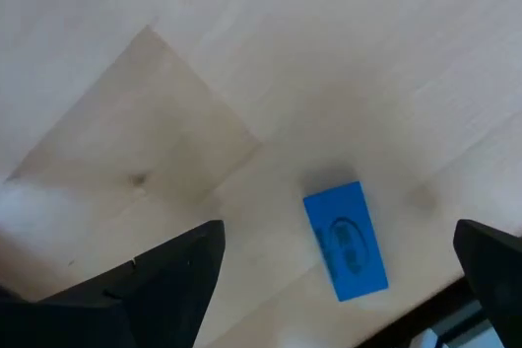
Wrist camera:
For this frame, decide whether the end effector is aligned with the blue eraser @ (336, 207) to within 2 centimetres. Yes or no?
Yes
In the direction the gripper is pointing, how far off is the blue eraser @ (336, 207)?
0.4 inches
